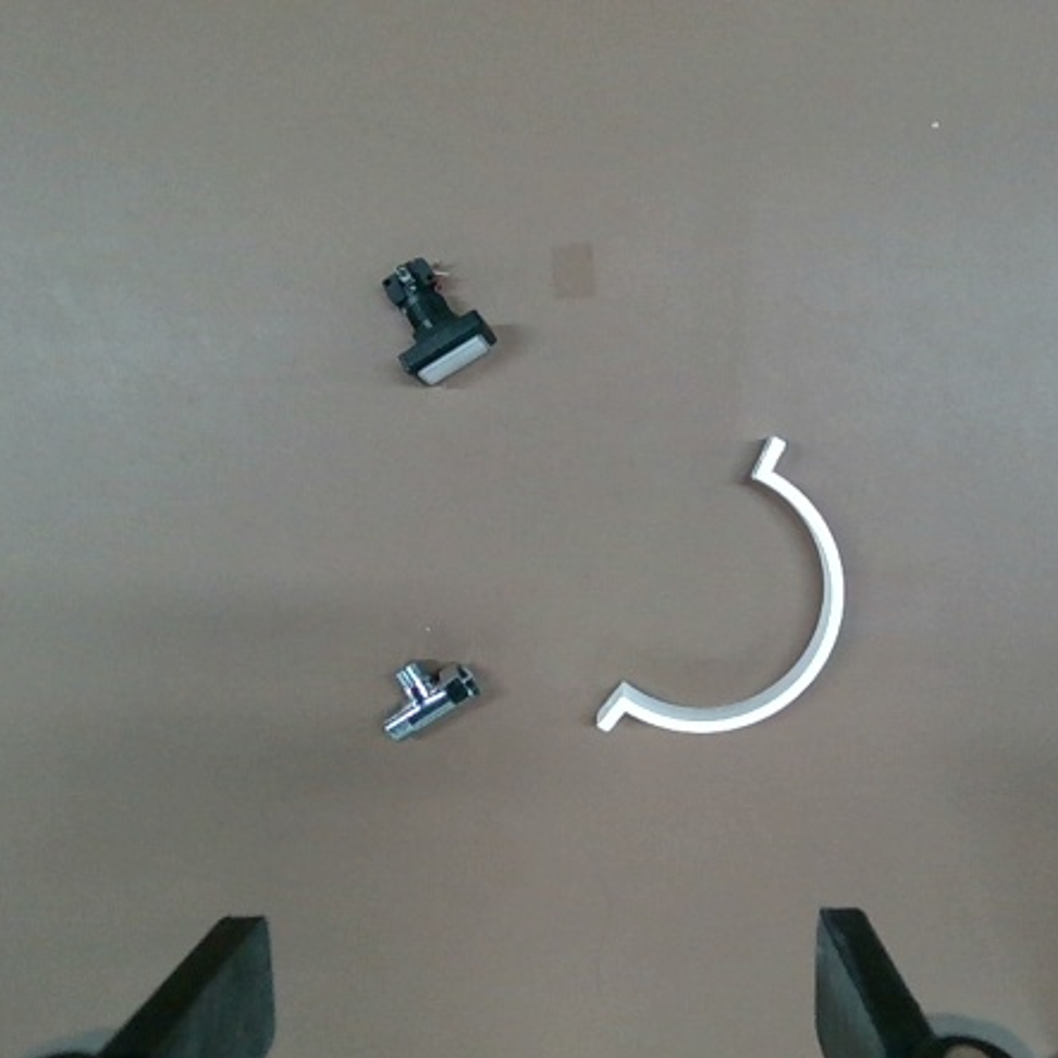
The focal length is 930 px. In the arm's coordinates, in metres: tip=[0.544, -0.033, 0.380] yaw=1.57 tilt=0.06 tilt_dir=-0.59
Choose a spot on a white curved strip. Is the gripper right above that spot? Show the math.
White curved strip: pixel (629, 703)
Going straight down, the gripper lands at: (613, 597)
Offset right in the image ≈ 0.008 m
Offset up in the image ≈ -0.060 m
Image right, in the arm's axes = (cos(yaw), sin(yaw)) = (cos(1.57), sin(1.57)) = (0.001, 1.000)
Image up, in the arm's axes = (-sin(yaw), cos(yaw)) = (-1.000, 0.001)
Move = offset right × image right + offset up × image up = 0.008 × (0.001, 1.000) + (-0.060) × (-1.000, 0.001) = (0.060, 0.008) m
New position = tip + move = (0.544, -0.033) + (0.060, 0.008) = (0.604, -0.025) m
Length of the move = √(0.060² + 0.008²) = 0.061 m
Lined up (within 0.02 m)? 0.061 ≥ 0.02, so no
